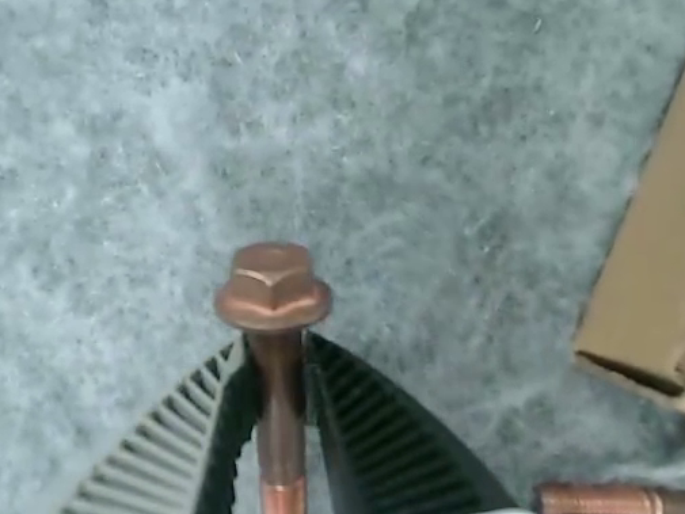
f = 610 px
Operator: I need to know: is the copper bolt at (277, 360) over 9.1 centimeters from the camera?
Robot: Yes.
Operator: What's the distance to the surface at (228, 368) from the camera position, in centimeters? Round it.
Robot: 11 centimeters.
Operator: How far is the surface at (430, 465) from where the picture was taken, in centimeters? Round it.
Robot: 9 centimeters.
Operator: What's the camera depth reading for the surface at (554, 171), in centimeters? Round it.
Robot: 15 centimeters.
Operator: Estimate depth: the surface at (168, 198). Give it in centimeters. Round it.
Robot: 14 centimeters.
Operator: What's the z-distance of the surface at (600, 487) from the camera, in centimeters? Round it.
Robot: 15 centimeters.
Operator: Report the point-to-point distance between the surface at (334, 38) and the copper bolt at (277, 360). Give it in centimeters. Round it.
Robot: 8 centimeters.
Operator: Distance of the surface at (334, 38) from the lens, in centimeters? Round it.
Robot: 14 centimeters.
